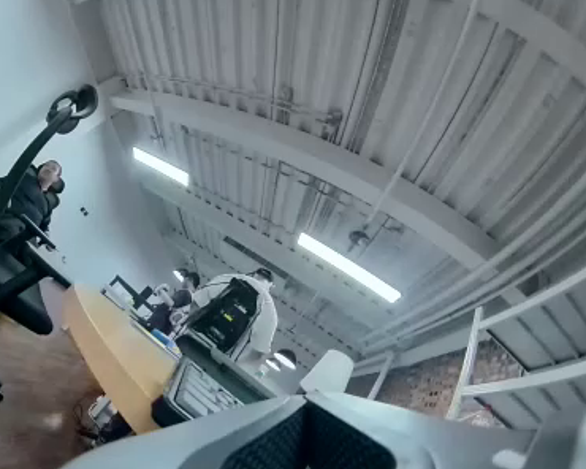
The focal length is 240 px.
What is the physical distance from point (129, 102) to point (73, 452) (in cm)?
420.4

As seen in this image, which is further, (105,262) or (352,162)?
(105,262)

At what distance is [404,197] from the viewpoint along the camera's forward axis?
2244mm

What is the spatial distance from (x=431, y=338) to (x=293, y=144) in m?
3.096

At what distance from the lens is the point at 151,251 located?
521.8 centimetres

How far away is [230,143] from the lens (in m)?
3.201

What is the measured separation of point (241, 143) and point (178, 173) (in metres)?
1.103

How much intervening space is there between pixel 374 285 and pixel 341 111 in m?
1.761

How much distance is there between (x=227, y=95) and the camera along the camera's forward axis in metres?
2.716

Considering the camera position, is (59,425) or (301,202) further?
(301,202)

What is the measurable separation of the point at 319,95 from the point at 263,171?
4.208 ft

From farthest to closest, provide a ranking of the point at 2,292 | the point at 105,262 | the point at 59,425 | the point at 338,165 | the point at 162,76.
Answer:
the point at 105,262 > the point at 162,76 > the point at 338,165 > the point at 59,425 > the point at 2,292

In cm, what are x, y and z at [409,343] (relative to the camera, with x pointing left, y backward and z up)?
(-185.4, -343.7, -154.7)

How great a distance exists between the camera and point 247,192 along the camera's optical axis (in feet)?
12.181

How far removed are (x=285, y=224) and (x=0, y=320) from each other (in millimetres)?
3581

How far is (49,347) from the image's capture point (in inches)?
42.12

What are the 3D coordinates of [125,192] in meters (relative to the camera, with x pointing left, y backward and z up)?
(3.292, -4.103, 1.008)

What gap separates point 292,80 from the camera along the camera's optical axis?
231.0 cm

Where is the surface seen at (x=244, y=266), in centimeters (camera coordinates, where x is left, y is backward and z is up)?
(100.4, -497.7, -67.8)

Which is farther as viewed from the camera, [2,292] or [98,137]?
[98,137]

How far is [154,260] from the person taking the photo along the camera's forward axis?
5382 mm

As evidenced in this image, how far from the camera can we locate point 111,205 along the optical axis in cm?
388.6

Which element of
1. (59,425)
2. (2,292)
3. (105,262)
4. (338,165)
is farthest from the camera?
(105,262)
